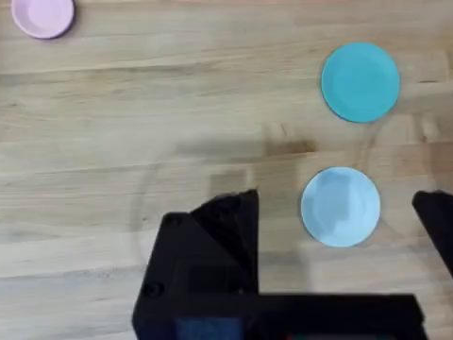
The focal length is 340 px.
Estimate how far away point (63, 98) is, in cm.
47.4
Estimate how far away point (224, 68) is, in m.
0.489
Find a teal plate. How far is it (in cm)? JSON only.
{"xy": [360, 80], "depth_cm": 49.7}
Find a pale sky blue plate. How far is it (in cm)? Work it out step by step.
Location: (339, 207)
Edge pixels: (300, 206), (380, 206)
Span in the image = 380 - 300 = 80 px
Real span ≈ 11.6 cm
Depth = focal length * real span / span in the image = 340 * 11.6 / 80 = 49.3 cm
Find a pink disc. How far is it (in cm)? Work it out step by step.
Location: (43, 15)
Edge pixels: (13, 19), (75, 19)
Span in the image = 75 - 13 = 62 px
Real span ≈ 8.0 cm
Depth = focal length * real span / span in the image = 340 * 8.0 / 62 = 43.9 cm
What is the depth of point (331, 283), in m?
0.498
